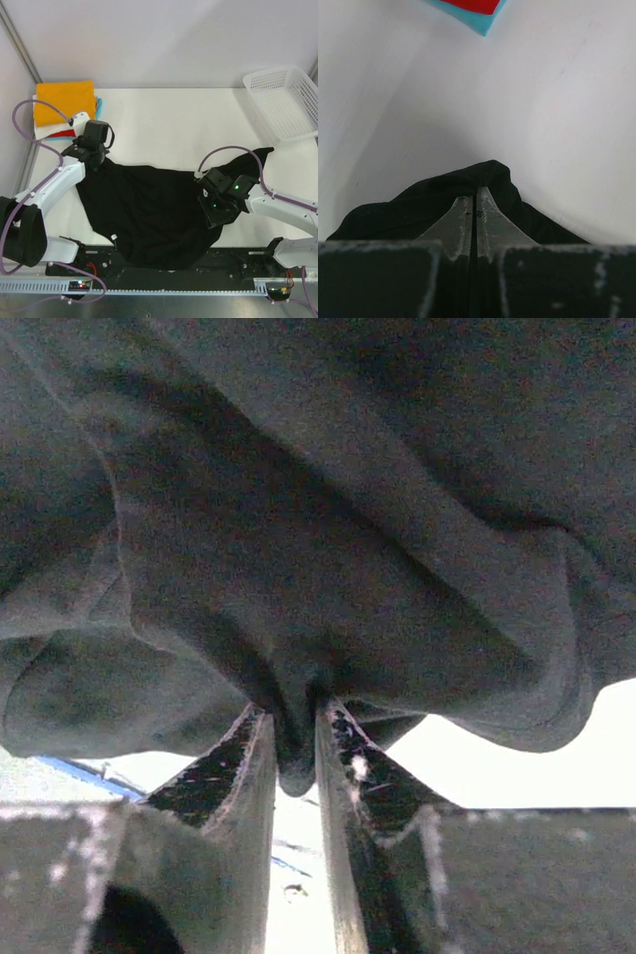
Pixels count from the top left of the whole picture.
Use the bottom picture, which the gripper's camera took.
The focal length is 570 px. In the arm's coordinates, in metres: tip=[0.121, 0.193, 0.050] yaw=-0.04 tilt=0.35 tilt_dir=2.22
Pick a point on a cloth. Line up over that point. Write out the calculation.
Cloth: at (288, 543)
Where the gripper would land: (323, 623)
Offset right in the picture ≈ -0.007 m
Offset up in the picture ≈ 0.034 m
Picture right, in the arm's axes = (cos(yaw), sin(yaw)) = (cos(-0.04), sin(-0.04)) = (0.999, -0.040)
Picture up, in the arm's axes = (-sin(yaw), cos(yaw)) = (0.040, 0.999)
Move = offset right × picture right + offset up × picture up = -0.007 × (0.999, -0.040) + 0.034 × (0.040, 0.999) = (-0.006, 0.034) m
Target = tip + move = (0.121, 0.193) + (-0.006, 0.034) = (0.115, 0.227) m
Length of the move = √((-0.006)² + 0.034²) = 0.035 m
Lined up before moving (within 0.02 m)? 0.035 ≥ 0.02, so no
